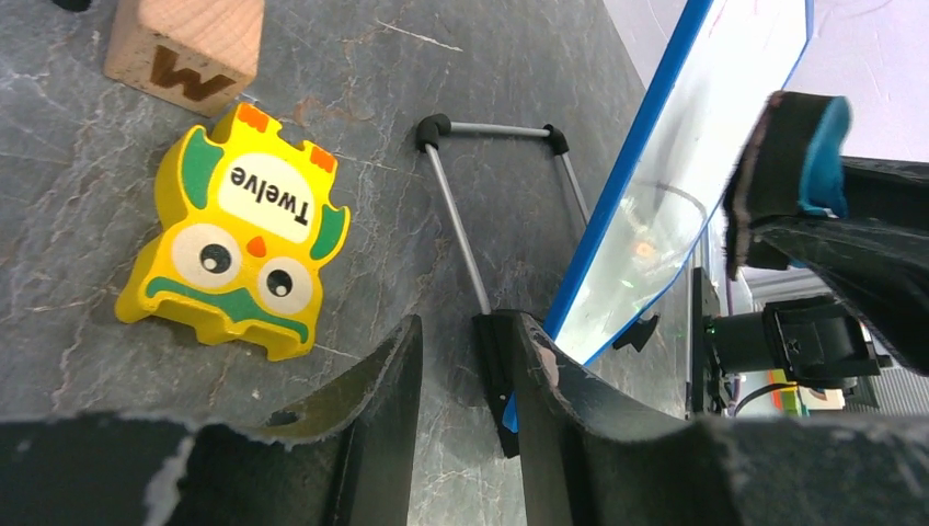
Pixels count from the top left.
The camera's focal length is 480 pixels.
how far away is the wooden block at (185, 43) from the camera in this shot
0.121 m.
Is the wooden block at (185, 43) left or right of the gripper, and by how much?
Left: 0.072 m.
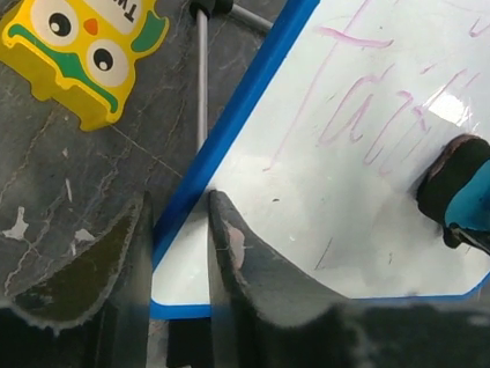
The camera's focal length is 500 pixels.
how far away is the thin metal leg at (200, 16) from the camera in this shot
0.233 m.
Is the yellow owl toy left or right of the gripper, and by how much?
Left: 0.032 m.
